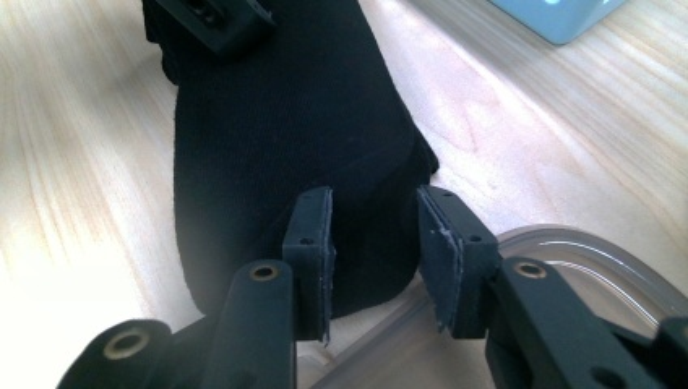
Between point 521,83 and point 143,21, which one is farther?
point 143,21

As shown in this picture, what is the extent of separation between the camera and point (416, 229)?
99mm

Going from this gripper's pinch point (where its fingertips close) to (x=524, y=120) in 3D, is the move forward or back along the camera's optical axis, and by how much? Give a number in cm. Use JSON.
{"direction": "forward", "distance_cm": 2.3}

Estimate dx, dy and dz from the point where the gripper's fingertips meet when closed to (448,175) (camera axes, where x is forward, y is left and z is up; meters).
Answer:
(0.019, -0.030, 0.013)

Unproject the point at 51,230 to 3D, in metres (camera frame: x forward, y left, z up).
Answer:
(0.146, 0.122, -0.016)

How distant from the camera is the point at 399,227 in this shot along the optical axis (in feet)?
0.32

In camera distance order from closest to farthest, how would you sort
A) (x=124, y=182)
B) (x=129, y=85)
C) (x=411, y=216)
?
(x=411, y=216) < (x=124, y=182) < (x=129, y=85)

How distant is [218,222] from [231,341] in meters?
0.06

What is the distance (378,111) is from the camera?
11.7 centimetres

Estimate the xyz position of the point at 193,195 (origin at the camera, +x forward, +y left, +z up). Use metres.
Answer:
(0.112, 0.048, 0.000)

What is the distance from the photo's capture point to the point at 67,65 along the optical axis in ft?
0.60

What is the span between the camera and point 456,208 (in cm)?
8.4

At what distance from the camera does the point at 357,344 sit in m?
0.11

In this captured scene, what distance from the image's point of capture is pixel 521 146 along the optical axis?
0.13m

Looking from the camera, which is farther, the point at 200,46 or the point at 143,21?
the point at 143,21

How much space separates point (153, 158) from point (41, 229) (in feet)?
0.18

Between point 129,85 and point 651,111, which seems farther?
point 129,85

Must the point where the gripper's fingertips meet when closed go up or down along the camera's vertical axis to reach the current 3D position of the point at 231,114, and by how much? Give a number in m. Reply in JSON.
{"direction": "up", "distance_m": 0.034}

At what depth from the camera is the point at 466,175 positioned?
130 mm

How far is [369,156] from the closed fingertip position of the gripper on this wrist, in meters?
0.02

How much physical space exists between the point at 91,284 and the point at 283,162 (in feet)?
0.31

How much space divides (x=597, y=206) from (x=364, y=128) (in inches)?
3.33

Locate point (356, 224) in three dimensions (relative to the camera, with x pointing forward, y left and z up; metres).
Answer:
(0.097, -0.004, -0.008)

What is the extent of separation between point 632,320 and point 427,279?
7.2cm

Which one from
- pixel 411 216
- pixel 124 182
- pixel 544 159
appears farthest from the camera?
pixel 124 182

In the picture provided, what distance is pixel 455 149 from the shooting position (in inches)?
5.29

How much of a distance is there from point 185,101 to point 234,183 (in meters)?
0.04
